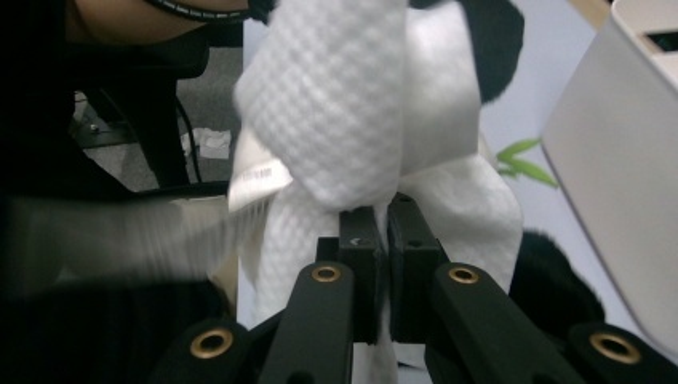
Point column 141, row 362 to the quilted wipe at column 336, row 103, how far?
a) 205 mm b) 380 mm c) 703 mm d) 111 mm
b) 380 mm
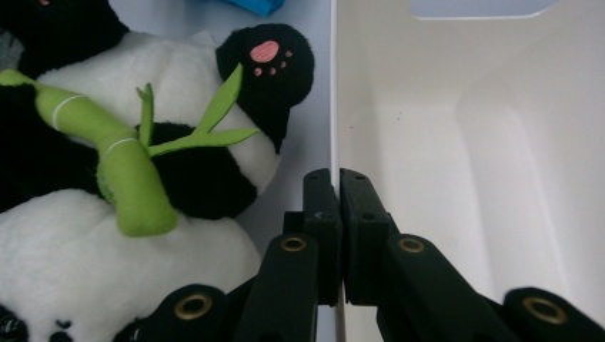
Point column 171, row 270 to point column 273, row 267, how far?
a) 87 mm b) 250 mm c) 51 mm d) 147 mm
a) 87 mm
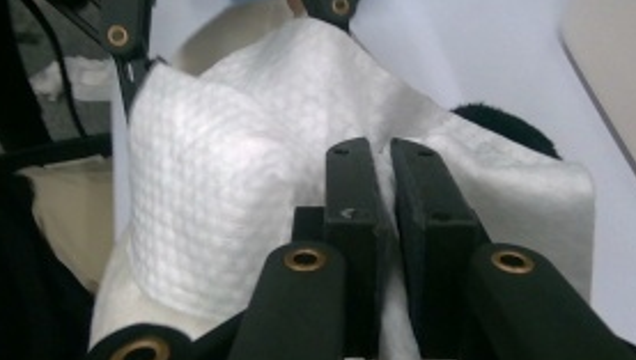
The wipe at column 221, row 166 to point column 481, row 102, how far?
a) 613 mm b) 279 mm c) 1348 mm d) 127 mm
b) 279 mm
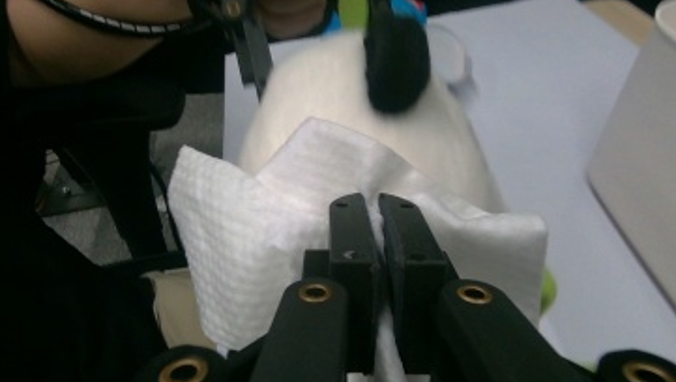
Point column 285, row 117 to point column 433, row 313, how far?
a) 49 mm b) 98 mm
b) 98 mm
